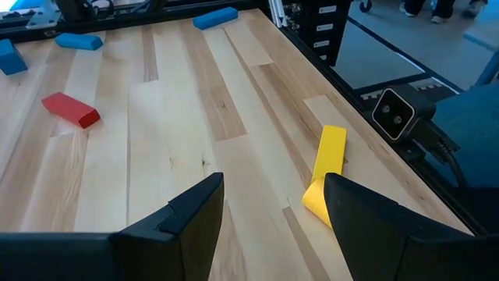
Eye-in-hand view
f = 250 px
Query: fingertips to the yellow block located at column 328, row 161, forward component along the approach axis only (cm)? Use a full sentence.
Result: The remaining forward travel before the fingers are even with the yellow block located at column 328, row 161 is 12 centimetres.
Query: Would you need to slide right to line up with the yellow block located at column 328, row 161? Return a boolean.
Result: True
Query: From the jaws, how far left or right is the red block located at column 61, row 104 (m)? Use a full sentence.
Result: Measured left/right from the fingertips, the red block located at column 61, row 104 sits 0.25 metres left.
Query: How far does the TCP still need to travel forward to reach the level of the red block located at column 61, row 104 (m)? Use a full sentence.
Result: Depth-wise, along the approach, the red block located at column 61, row 104 lies in front of the fingers by 0.21 metres.
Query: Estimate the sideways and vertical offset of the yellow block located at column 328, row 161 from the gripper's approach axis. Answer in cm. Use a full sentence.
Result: Aligning the claw with the yellow block located at column 328, row 161 in the end effector's frame takes 6 centimetres right and 4 centimetres down.
